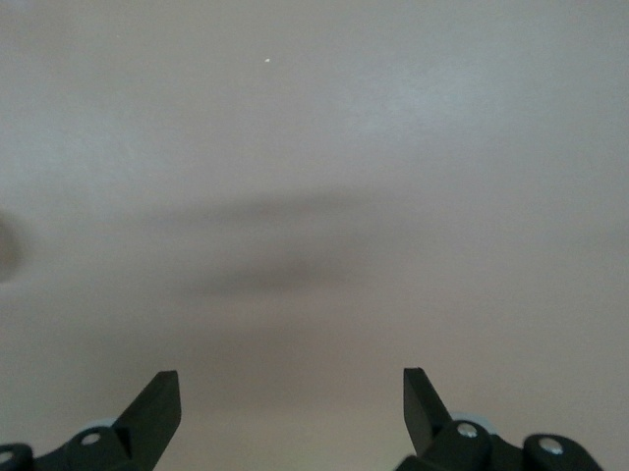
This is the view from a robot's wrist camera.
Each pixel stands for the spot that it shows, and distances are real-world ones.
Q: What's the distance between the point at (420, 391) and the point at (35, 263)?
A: 66.2 centimetres.
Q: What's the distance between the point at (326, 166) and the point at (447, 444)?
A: 43.1 centimetres.
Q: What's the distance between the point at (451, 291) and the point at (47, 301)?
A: 62.3 centimetres.
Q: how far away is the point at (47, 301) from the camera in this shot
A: 60.3 centimetres.
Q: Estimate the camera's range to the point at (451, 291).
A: 52.4 centimetres.
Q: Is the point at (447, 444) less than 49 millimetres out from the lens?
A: Nope.
